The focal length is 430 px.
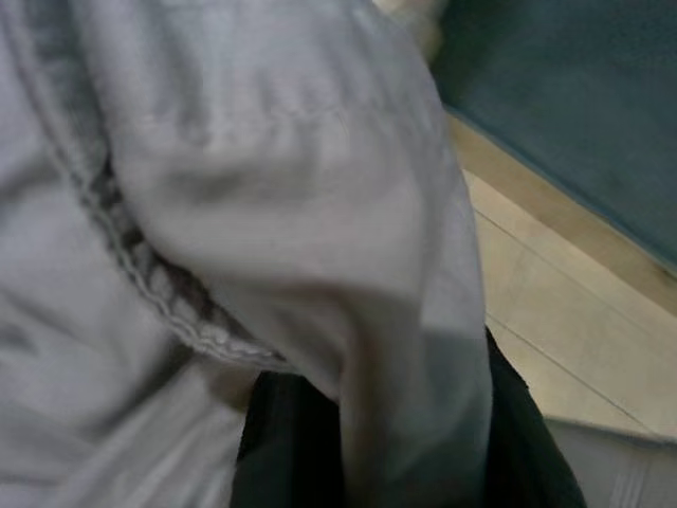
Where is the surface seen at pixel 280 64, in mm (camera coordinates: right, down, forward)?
(-9, -28, 64)

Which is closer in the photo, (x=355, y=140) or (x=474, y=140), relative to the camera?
(x=355, y=140)

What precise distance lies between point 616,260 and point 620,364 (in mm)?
228

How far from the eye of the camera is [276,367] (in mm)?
67

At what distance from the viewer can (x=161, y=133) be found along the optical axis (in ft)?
0.20

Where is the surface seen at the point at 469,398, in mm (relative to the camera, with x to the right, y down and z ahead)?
(18, 21, 61)

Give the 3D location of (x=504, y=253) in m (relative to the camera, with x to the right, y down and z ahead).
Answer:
(0.328, 0.002, 0.871)

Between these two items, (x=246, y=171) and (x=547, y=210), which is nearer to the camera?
(x=246, y=171)

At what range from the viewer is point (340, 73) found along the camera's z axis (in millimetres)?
66

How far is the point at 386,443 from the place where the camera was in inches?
2.23

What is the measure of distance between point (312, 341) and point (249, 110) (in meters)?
0.03

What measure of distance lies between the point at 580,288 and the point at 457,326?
0.96 m

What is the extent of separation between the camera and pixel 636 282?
94.9cm

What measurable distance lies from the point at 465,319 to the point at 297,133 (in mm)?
37

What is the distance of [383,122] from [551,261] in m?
0.94

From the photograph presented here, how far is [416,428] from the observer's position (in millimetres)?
57

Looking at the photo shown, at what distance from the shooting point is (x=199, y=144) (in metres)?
0.06

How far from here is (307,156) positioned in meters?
0.06

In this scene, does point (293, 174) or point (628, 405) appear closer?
point (293, 174)

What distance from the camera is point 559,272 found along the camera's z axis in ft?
2.92
